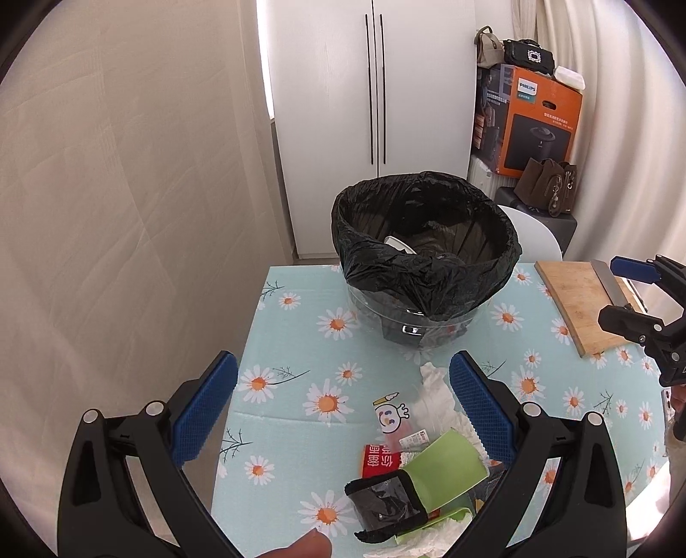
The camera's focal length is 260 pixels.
Prompt: From where this photo was taken, how far away is pixel 157,141 in inches?
Response: 15.2

Prompt: I'd like the distance from the camera to pixel 189,264. Answer in inches.
Response: 21.8

Prompt: Which is closer to the camera if you compare pixel 312,469 and pixel 213,227?
Response: pixel 312,469

Prompt: In three-dimensional space, how far apart are pixel 493,282 and pixel 553,250 in inches?
Response: 18.0

